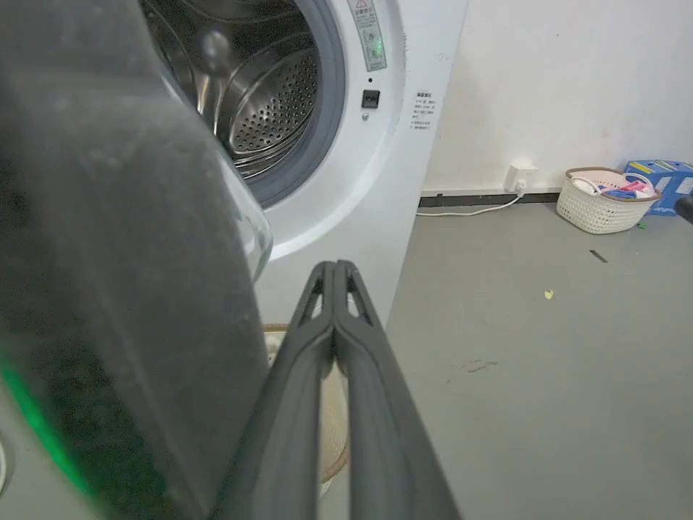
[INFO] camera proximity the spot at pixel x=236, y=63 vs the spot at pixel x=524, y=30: The spot at pixel x=236, y=63.
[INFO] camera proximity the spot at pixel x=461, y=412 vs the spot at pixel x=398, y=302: The spot at pixel x=461, y=412.
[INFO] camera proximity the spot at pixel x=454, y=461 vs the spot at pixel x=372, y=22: The spot at pixel x=372, y=22.
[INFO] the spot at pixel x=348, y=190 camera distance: 0.52m.
